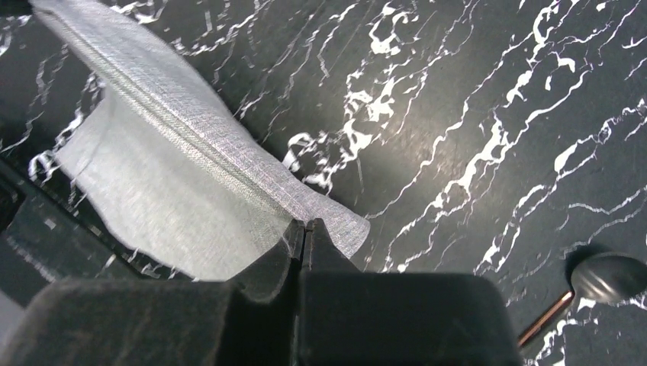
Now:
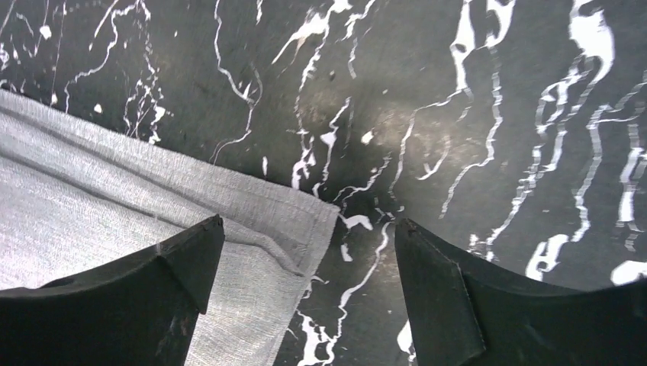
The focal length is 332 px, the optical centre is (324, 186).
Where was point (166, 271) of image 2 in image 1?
on the gripper
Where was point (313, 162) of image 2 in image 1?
[556, 11]
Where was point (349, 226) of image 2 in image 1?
[559, 64]
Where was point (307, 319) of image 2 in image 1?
[498, 122]
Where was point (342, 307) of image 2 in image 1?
[527, 122]
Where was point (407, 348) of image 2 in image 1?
[558, 169]
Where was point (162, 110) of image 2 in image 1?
out of view
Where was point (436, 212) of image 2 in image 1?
[624, 74]
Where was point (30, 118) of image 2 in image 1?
out of view
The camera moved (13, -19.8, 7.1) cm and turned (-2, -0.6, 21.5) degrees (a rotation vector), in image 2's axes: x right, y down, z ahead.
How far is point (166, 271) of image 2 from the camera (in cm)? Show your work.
Same point in image 1: it moves with the camera, so can't triangulate
Depth by eye: about 9.6 cm
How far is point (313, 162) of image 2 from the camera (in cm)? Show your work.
Same point in image 1: (556, 11)
Lens distortion: small
Corrected for the turn = (556, 11) rotated by (2, 0.6, -21.5) degrees = (482, -81)
Shift in y = -81 - 162 = -243 px
Pixels from centre = -81 - 186 = -267 px
Depth = (focal length * move down - pixels from centre * move ahead) / shift = (332 * (-19.8) - (-267) * 7.1) / (-243) = (-6573.6 - (-1895.7)) / (-243) = -4677.9 / (-243) = 19.3 cm
